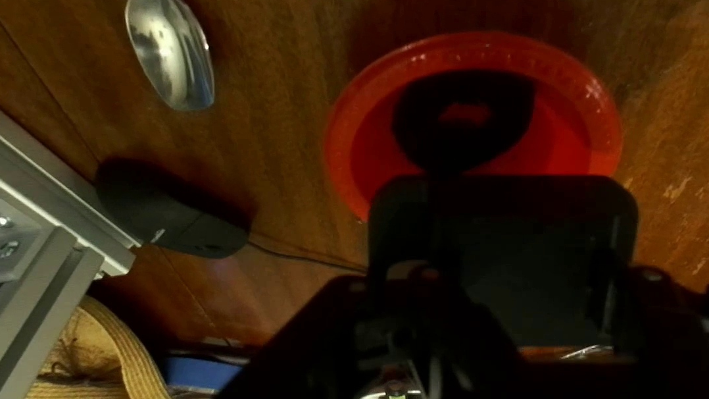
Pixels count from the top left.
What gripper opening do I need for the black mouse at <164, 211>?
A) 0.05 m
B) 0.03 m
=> A
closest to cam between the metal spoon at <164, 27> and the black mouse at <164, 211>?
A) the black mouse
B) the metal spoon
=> B
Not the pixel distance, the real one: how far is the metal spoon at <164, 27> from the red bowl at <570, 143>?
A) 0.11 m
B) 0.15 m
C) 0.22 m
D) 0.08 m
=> C
